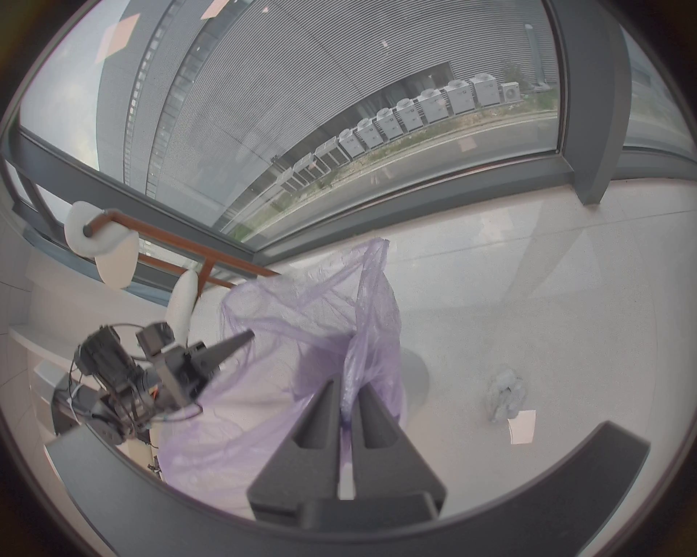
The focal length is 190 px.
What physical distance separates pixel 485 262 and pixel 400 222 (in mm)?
284

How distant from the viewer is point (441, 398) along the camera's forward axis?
1.181ft

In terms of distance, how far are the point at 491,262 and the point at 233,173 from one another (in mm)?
816

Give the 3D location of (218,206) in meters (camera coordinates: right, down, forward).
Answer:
(-0.561, -0.314, 0.687)

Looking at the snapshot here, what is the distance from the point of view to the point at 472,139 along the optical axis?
1.165 ft

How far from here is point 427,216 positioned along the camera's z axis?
0.532 meters

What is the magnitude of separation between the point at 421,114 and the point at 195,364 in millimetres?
600

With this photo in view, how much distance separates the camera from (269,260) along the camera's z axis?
0.952 meters

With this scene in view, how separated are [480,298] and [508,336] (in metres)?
0.107

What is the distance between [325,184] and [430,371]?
62.8 cm

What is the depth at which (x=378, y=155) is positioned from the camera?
0.462 meters

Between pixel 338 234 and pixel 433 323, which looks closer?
pixel 433 323

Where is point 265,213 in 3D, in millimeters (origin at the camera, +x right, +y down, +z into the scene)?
(-353, -279, 738)

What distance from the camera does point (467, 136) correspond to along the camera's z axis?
35.2cm

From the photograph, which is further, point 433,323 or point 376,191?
point 376,191

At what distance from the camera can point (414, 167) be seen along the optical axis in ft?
1.574

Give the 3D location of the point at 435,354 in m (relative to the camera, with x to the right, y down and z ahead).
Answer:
(0.208, 0.179, 0.406)

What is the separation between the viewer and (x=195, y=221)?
29.97 inches

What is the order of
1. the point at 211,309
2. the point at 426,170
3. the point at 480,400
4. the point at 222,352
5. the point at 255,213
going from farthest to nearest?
1. the point at 211,309
2. the point at 255,213
3. the point at 426,170
4. the point at 480,400
5. the point at 222,352

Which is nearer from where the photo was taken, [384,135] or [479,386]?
[479,386]

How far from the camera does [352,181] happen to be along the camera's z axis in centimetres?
56.2

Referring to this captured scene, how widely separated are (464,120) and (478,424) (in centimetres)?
69.4

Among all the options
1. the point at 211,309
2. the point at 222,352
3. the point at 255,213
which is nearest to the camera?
the point at 222,352
